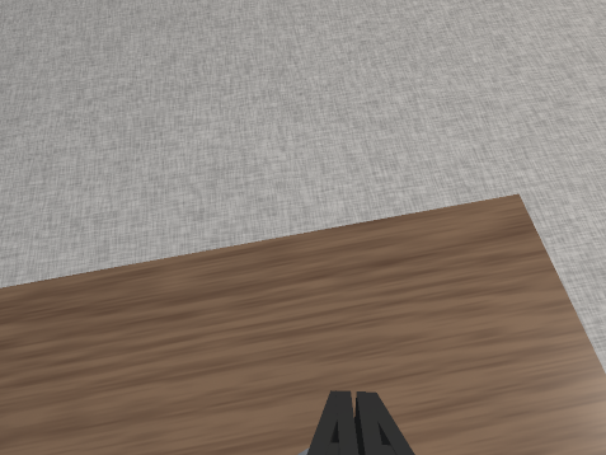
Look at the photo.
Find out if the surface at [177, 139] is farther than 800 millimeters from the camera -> no
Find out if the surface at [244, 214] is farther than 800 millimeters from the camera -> no
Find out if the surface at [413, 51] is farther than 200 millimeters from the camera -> yes
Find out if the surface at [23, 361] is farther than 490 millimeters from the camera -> no
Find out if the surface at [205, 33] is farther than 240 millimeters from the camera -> yes
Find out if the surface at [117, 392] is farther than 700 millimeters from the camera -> no
